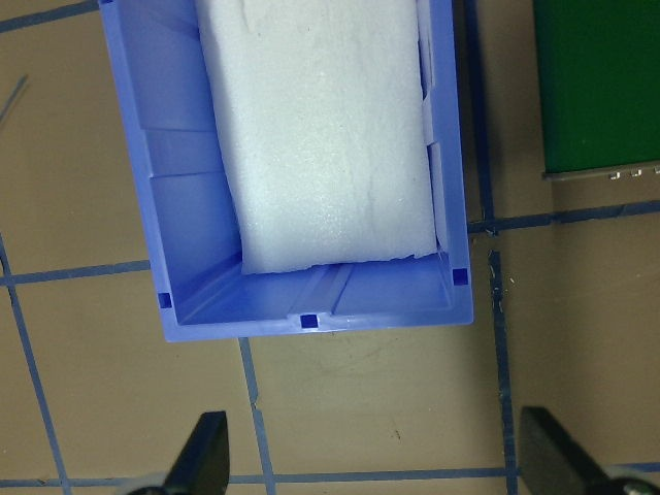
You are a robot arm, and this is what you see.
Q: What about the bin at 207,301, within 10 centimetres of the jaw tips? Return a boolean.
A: False
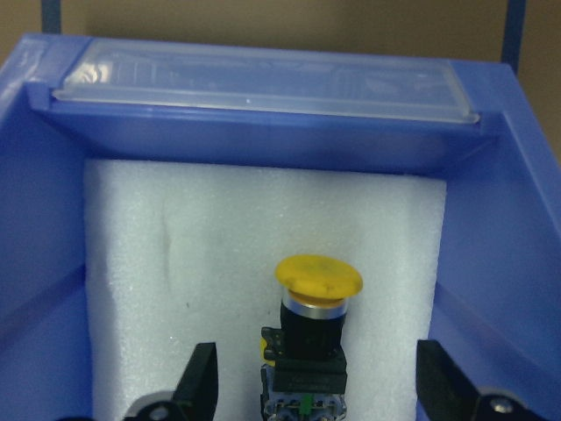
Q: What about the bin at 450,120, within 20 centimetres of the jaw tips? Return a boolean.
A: True
